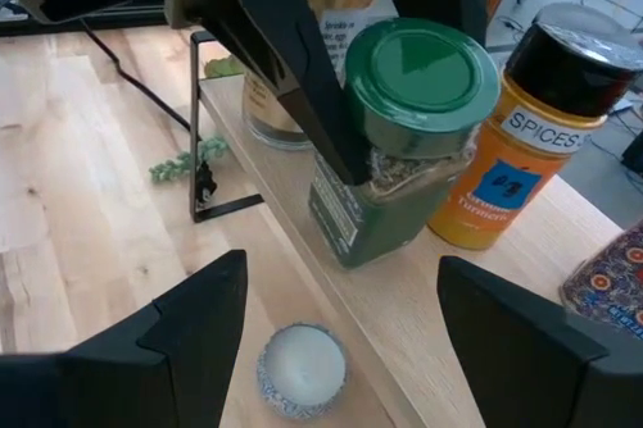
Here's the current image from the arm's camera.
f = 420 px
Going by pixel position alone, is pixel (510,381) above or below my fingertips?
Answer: In the frame, pixel (510,381) is below the fingertips.
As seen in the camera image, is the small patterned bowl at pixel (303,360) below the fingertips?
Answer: Yes.
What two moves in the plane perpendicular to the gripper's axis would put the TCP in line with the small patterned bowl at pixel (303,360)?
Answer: 0.5 inches to the left and 5.8 inches down should do it.
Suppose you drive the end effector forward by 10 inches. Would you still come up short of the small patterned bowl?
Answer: no
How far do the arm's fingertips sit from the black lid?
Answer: Something like 4.5 inches.
